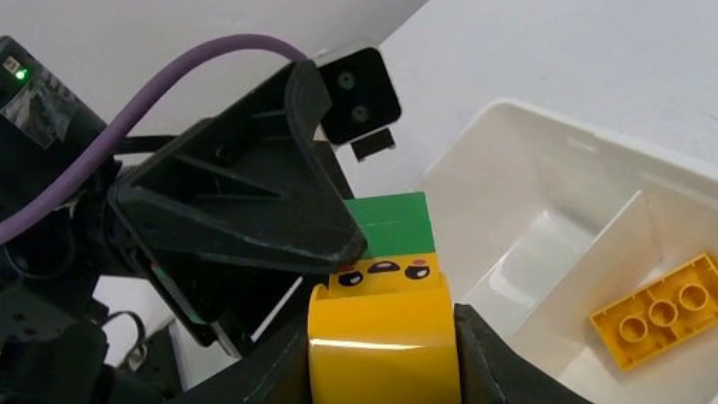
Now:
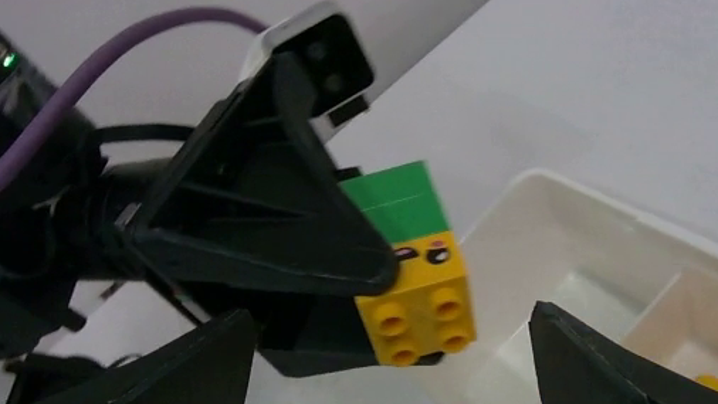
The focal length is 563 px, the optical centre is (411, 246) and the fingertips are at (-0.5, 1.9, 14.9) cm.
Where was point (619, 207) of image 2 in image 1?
[580, 126]
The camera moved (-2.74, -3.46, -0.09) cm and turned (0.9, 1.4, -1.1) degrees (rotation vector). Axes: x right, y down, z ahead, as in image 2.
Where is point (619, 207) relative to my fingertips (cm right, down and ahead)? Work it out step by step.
Match in image 1: (580, 126)
Lens distortion: small
With the camera's turn undone = (580, 126) rotated by (-0.9, -1.4, 1.1) degrees = (567, 139)
Shift in y = 139 - 207 = -68 px
Pixels from centre = 139 - 246 = -107 px
Depth = (focal length * move down - pixels from centre * move ahead) / shift = (563 * (-3.46) - (-107) * (-0.09)) / (-68) = (-1947.98 - 9.63) / (-68) = -1957.61 / (-68) = 28.8 cm
Right of the camera = (x - centre x) * depth / focal length = (619 - 411) * 28.8 / 563 = 10.6 cm
Down from the camera = (y - centre y) * depth / focal length = (207 - 246) * 28.8 / 563 = -2.0 cm
Offset = (right, down, depth) - fingertips = (10.6, -2.0, 28.8) - (-0.5, 1.9, 14.9) = (11.1, -3.9, 13.9) cm
Is that point where the fingertips would close? no
